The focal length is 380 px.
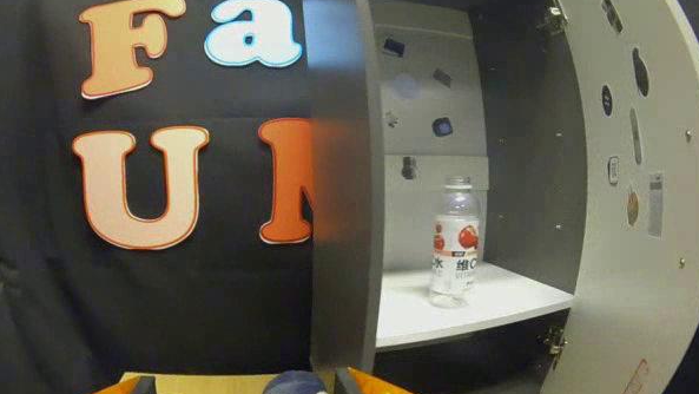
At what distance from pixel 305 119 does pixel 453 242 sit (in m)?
0.49

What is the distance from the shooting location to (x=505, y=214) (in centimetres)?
73.7

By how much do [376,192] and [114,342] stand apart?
823 millimetres

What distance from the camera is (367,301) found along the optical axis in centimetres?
41.3

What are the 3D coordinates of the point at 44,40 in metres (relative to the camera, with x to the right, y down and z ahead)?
(-0.756, -0.494, 0.665)

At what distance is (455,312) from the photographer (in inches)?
18.99

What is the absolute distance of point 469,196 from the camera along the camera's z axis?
1.760 feet

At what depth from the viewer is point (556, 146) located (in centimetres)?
57.7

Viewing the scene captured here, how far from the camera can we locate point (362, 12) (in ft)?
1.24

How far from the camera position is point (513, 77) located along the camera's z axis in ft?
2.20

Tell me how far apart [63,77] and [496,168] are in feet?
3.44

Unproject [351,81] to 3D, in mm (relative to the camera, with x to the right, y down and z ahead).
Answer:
(9, -157, 442)

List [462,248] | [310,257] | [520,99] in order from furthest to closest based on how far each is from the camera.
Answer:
[310,257], [520,99], [462,248]

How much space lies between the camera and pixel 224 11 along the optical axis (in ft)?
2.67

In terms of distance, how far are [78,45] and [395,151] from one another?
826mm

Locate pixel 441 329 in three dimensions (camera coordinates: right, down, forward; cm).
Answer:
(11.9, 17.5, 42.1)

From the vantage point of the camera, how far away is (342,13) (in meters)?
0.44

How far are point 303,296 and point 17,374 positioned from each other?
78.9cm

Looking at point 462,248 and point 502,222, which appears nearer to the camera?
point 462,248

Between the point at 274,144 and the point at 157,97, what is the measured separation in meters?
0.31

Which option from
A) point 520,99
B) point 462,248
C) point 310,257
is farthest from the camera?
point 310,257

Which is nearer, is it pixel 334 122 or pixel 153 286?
pixel 334 122

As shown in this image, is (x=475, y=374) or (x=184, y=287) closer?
(x=475, y=374)
